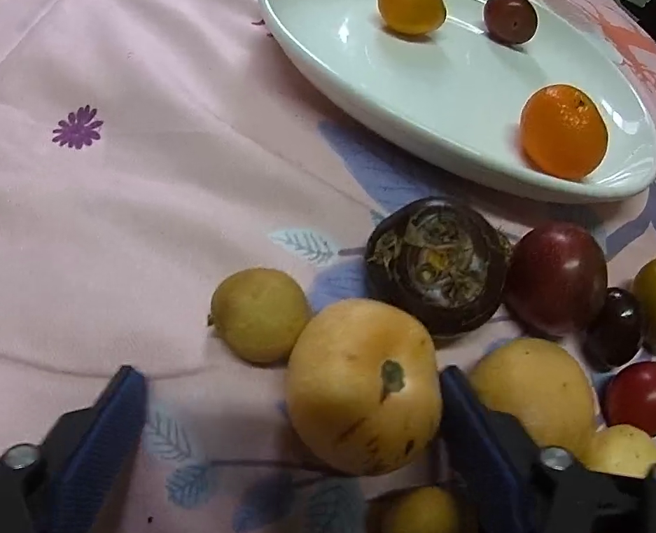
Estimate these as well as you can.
distance from the surface at 630,307 to the pale yellow fruit at 362,385 (centimetres) = 11.2
estimated 3D distance, the surface at 194,246 to the surface at 5,288 (centimetres) = 7.0
estimated 3D distance, the surface at 454,78 to the surface at 396,318 (centimetres) = 17.1
depth order the surface at 194,246 vs the pale yellow fruit at 362,385 - farther = surface at 194,246
z offset the surface at 216,178 from the surface at 5,288 (centimetres) = 3.9
the surface at 454,78 depth (from camera) (centimetres) = 22.0
